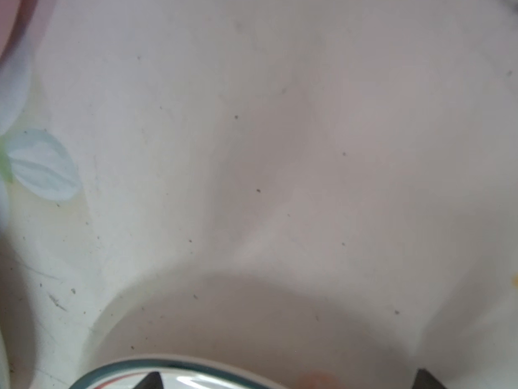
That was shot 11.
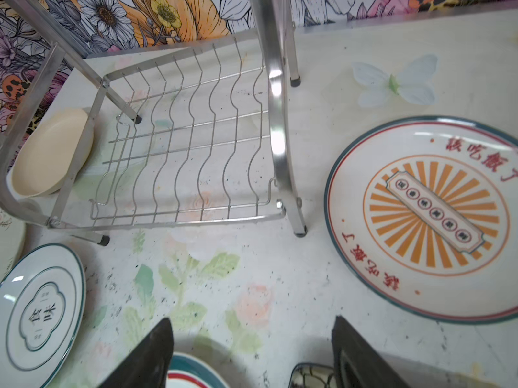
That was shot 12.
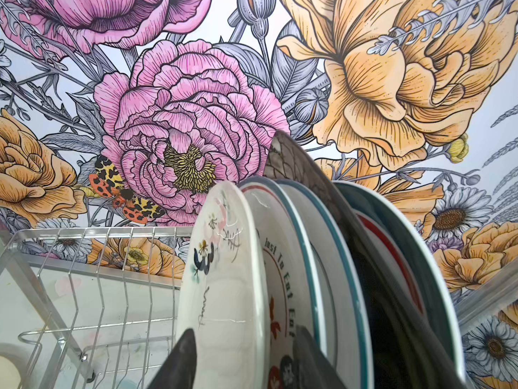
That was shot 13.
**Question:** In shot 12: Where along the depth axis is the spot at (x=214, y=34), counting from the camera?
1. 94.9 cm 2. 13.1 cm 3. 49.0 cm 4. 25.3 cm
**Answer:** 3

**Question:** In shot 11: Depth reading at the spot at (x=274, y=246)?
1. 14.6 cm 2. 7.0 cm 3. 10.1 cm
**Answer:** 3

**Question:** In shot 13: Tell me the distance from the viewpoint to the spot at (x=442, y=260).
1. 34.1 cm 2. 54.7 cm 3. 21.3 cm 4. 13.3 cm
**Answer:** 2

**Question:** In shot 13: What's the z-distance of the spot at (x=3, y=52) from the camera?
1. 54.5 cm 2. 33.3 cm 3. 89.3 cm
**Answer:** 2

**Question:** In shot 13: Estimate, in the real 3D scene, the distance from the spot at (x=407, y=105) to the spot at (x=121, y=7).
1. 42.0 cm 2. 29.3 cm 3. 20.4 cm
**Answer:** 1

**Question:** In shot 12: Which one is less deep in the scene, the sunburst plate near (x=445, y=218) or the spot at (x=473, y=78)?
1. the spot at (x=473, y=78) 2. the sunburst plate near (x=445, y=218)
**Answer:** 2

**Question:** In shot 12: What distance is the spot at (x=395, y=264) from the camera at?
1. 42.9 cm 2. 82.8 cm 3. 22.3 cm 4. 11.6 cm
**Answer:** 3

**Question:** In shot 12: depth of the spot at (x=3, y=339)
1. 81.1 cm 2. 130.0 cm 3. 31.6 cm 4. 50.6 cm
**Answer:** 3

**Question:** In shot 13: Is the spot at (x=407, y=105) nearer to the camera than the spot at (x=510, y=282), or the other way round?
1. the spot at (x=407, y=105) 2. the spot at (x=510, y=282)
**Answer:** 1

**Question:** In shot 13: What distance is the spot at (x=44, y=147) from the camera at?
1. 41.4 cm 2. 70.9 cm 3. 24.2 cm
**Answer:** 1

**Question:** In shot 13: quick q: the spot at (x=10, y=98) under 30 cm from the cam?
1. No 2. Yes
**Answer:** 1

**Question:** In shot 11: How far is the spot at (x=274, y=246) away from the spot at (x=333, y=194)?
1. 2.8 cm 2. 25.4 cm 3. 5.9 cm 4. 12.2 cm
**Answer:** 1

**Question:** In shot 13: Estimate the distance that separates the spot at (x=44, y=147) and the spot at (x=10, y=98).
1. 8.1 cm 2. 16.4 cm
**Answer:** 1

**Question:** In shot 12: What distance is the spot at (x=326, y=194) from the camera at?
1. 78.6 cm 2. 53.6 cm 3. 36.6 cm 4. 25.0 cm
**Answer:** 4

